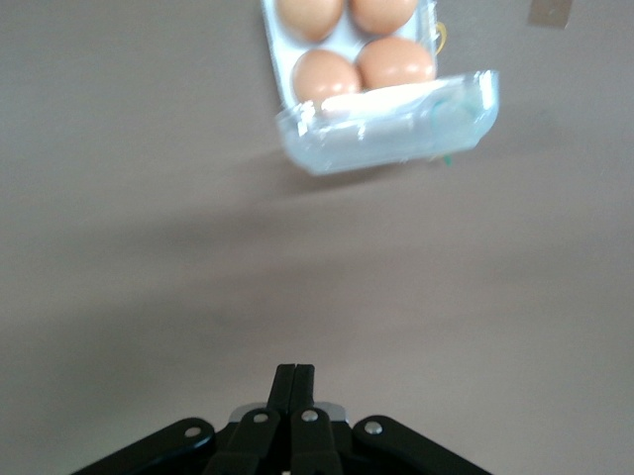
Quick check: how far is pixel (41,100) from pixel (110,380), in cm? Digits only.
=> 23.8
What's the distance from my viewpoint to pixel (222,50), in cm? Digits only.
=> 26.9
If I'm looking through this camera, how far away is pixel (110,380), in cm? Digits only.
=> 34.4
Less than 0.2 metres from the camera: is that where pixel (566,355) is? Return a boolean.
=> false
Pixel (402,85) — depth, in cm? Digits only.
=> 25.4
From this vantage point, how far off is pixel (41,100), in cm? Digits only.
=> 27.3
